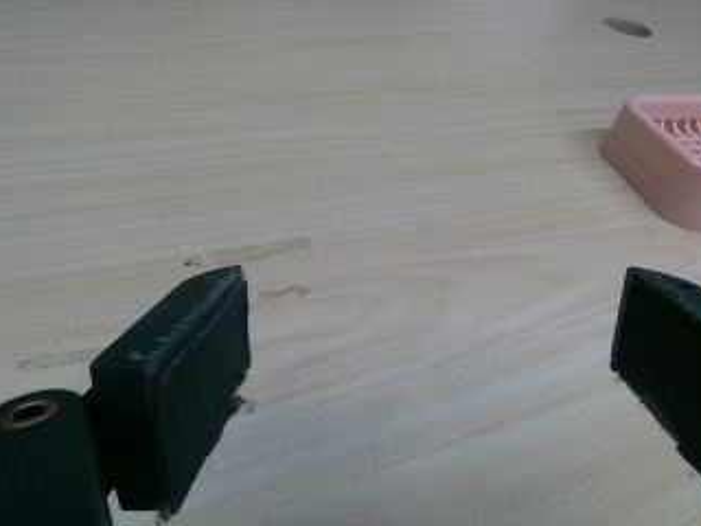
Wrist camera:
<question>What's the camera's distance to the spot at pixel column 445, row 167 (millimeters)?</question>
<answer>259 mm</answer>
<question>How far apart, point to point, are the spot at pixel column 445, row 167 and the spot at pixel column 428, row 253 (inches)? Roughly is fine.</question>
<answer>3 in</answer>
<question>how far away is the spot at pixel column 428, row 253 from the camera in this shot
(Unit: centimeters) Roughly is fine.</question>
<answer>21 cm</answer>
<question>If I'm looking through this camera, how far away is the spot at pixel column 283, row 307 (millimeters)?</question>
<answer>187 mm</answer>
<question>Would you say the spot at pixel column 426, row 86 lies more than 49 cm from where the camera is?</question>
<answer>No</answer>
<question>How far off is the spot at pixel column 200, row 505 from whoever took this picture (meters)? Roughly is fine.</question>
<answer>0.14 m</answer>
